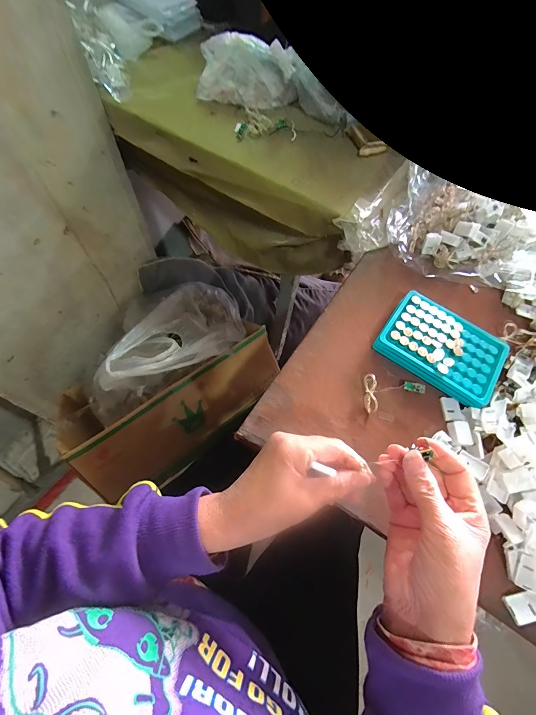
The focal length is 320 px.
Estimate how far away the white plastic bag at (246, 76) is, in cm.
50.8
